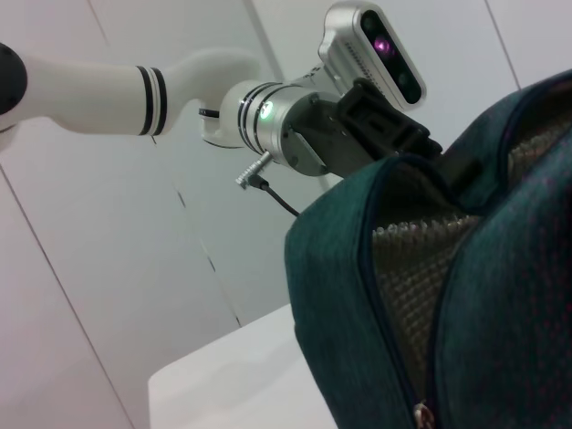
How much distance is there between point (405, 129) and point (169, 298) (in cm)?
130.7

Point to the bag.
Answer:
(507, 271)

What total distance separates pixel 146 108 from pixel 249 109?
109 millimetres

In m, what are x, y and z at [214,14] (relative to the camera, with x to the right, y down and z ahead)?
(-0.189, -0.532, 1.483)

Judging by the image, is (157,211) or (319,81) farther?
(157,211)

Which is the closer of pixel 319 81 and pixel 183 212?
pixel 319 81

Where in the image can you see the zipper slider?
(422, 415)

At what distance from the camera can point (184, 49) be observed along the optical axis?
1473 millimetres

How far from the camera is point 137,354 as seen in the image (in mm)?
1476

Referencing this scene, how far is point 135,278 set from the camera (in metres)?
1.47

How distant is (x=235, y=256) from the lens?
1519 millimetres

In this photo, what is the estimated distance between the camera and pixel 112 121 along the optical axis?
18.16 inches

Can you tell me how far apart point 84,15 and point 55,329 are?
802 mm

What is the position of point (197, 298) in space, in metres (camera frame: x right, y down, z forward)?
(-0.240, 0.227, 1.504)

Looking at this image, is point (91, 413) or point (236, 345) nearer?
point (236, 345)

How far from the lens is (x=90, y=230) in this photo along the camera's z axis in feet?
4.75

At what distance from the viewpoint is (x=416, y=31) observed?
0.85m

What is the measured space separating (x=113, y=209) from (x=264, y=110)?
3.799ft

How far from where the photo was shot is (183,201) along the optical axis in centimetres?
148.9
